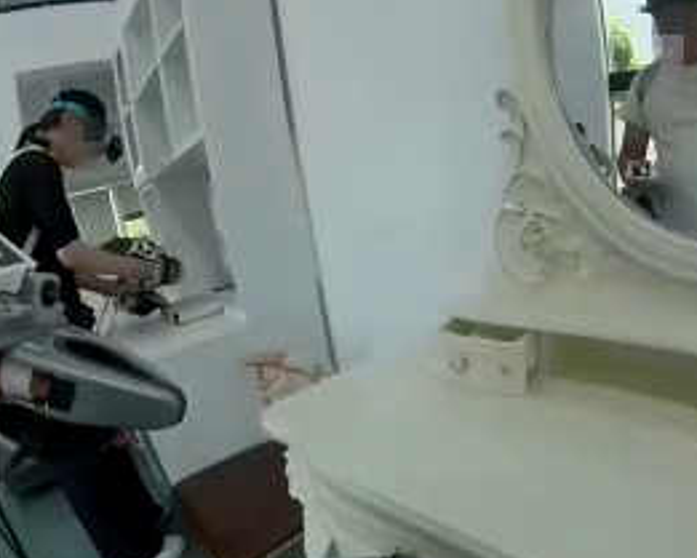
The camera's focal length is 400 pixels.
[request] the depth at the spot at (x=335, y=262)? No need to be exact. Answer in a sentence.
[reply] In this image, the depth of the spot at (x=335, y=262) is roughly 119 cm.
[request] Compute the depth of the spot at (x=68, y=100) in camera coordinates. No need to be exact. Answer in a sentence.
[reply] The estimated depth of the spot at (x=68, y=100) from the camera is 115 cm.
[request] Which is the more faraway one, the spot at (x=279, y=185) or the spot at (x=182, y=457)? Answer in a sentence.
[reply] Of the spot at (x=279, y=185) and the spot at (x=182, y=457), the more remote from the camera is the spot at (x=279, y=185).
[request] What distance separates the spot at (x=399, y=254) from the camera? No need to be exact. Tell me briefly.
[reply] The depth at the spot at (x=399, y=254) is 96 cm.
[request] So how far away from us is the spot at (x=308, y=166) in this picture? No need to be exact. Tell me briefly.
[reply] The depth of the spot at (x=308, y=166) is 118 cm.
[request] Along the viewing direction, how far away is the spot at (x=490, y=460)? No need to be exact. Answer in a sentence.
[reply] Looking through the camera, the spot at (x=490, y=460) is about 39 cm away.
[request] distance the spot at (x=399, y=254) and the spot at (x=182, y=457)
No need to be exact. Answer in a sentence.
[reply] The actual distance between the spot at (x=399, y=254) and the spot at (x=182, y=457) is close to 80 cm.
